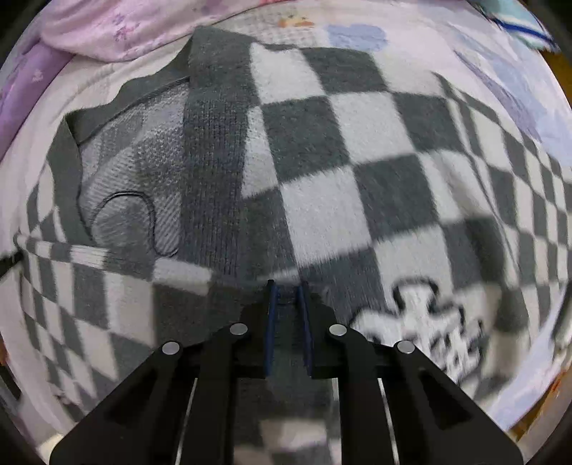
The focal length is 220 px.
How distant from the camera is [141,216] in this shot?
12.2 centimetres

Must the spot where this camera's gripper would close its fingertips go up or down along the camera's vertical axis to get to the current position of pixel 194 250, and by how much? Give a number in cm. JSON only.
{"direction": "up", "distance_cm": 2.7}

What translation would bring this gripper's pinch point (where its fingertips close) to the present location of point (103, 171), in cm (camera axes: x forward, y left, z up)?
(0.1, 15.0, 8.7)

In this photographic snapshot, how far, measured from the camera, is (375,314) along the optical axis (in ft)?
0.36

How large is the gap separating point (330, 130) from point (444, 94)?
0.391ft

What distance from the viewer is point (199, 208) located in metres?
0.12

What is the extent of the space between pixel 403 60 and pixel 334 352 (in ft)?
0.72

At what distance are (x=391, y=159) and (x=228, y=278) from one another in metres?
0.12

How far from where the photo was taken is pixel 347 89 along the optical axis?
123 mm

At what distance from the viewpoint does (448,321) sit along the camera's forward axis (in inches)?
4.16

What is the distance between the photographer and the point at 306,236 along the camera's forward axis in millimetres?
116

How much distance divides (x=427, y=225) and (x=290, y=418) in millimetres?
147

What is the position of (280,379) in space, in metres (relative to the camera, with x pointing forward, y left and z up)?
(0.110, 0.003, -0.086)

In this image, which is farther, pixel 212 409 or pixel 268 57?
pixel 268 57

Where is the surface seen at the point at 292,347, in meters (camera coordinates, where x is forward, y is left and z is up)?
(0.113, -0.004, -0.064)

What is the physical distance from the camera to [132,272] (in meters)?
0.12

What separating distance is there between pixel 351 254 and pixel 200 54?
191 mm

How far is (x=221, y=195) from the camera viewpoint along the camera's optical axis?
0.12 m

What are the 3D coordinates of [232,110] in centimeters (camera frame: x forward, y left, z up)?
(12.4, 3.5, 7.9)

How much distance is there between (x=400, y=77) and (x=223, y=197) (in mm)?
161

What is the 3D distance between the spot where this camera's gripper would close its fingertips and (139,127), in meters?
0.17

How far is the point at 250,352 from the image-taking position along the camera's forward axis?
6.9cm

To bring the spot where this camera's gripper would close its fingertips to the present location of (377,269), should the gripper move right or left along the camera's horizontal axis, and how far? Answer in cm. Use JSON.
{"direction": "right", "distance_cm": 4.9}

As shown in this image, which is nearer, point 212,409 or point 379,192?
point 212,409
